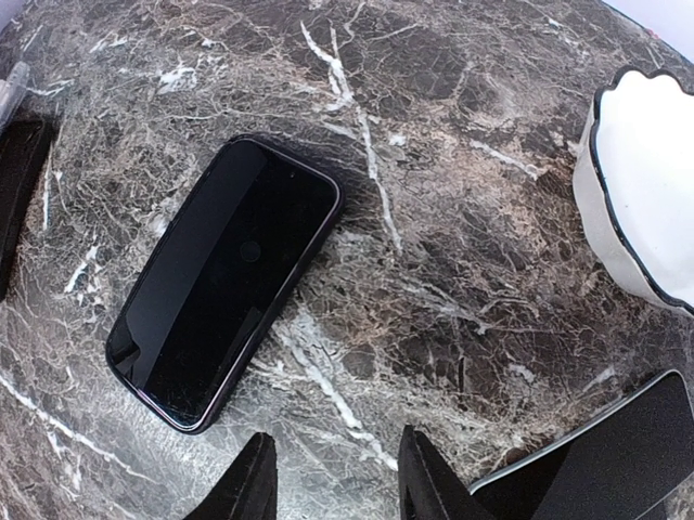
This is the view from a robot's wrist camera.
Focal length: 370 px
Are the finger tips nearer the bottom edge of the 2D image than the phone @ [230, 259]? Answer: yes
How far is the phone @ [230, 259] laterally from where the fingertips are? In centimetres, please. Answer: 5.3 centimetres left
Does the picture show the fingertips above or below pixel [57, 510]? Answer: above
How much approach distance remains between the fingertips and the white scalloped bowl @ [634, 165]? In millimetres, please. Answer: approximately 90 millimetres
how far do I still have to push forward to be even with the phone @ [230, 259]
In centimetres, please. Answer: approximately 9.7 centimetres
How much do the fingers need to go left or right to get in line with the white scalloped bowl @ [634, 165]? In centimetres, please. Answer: 15.2 centimetres right
